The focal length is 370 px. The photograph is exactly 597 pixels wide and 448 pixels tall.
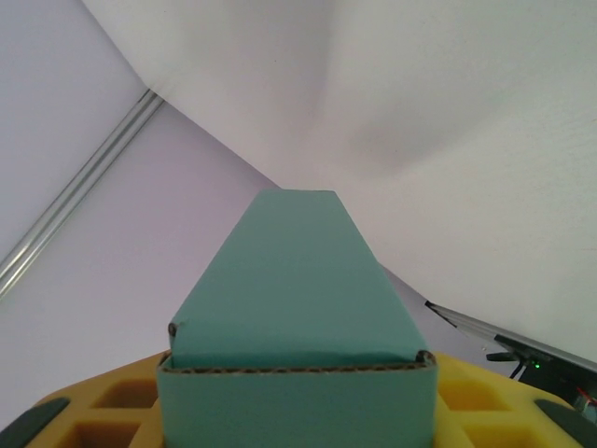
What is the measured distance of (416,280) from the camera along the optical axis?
0.645 meters

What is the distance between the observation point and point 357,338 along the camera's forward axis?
2.16 inches

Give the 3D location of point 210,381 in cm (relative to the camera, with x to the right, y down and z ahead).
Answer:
(-1.3, 2.2, 5.1)

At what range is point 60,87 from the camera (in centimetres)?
51.9

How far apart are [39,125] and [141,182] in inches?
8.34

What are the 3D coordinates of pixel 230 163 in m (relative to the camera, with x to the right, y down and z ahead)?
(-0.145, -0.124, 0.758)

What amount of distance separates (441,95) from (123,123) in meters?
0.692

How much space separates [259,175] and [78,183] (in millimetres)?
348

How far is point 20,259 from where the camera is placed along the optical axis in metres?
0.667

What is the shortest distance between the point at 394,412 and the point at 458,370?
28 mm

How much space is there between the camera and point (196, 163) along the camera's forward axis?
2.442 ft

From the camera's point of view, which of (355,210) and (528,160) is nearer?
(528,160)

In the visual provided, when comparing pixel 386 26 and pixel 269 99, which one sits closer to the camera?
pixel 386 26

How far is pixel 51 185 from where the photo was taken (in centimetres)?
65.1

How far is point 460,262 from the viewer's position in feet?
1.238

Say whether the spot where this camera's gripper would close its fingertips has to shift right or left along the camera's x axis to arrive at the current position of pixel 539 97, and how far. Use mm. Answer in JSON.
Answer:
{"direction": "right", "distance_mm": 87}

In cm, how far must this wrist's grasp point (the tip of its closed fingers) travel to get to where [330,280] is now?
3.2

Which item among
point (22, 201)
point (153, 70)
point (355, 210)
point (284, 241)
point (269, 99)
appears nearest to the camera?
point (284, 241)

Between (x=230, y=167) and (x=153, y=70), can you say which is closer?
(x=153, y=70)

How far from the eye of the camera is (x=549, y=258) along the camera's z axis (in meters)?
0.238

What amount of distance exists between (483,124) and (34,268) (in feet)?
2.606

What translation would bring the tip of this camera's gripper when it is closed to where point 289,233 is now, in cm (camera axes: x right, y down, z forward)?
(-0.4, -3.3, 0.8)

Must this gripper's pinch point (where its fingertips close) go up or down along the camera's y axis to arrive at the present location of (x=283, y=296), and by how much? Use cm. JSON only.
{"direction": "up", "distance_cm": 2.3}

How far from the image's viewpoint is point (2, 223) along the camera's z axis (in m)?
0.600

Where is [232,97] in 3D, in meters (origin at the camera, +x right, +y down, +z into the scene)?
(-0.075, -0.139, 0.401)

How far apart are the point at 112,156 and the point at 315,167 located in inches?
18.78

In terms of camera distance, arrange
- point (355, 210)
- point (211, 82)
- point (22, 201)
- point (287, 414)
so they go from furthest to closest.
1. point (22, 201)
2. point (355, 210)
3. point (211, 82)
4. point (287, 414)
